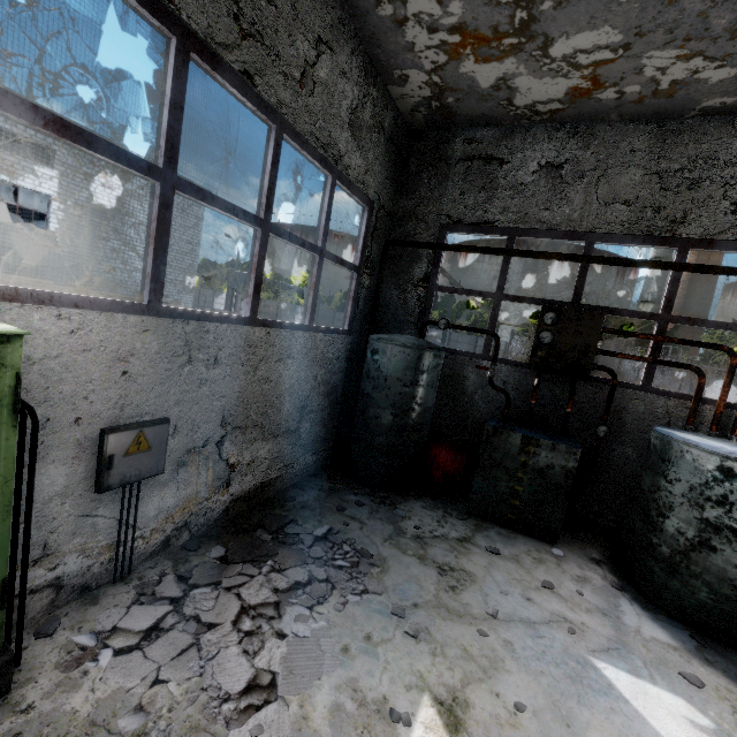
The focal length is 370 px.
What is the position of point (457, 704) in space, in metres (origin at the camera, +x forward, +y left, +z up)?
(3.00, -0.73, -2.73)

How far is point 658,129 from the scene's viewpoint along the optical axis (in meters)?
5.86

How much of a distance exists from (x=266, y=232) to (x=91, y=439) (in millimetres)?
2887

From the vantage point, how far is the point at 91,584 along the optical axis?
3.41 metres

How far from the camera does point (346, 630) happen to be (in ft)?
11.5

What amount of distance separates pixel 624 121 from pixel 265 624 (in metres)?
8.62

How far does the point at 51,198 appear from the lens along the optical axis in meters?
21.3

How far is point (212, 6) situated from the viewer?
10.7 ft

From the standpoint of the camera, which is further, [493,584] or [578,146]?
[578,146]

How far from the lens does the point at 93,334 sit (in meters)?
2.97

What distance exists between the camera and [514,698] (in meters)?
3.14

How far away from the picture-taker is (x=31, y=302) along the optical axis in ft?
8.54

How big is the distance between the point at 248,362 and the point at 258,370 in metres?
0.24

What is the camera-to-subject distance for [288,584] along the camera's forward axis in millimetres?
3881

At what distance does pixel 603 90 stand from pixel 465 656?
759 cm

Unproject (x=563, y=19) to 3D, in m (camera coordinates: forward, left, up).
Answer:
(4.45, -2.35, 4.22)

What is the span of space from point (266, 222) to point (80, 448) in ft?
10.0

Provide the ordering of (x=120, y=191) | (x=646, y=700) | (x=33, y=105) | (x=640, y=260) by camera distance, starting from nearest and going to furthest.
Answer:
(x=33, y=105)
(x=646, y=700)
(x=640, y=260)
(x=120, y=191)

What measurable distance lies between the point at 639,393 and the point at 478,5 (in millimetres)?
5974

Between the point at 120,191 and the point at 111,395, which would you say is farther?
the point at 120,191

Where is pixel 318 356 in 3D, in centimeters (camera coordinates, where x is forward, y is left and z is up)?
(616, 84, 20)

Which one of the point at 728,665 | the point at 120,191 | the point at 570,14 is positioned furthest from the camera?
the point at 120,191

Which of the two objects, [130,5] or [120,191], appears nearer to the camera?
[130,5]
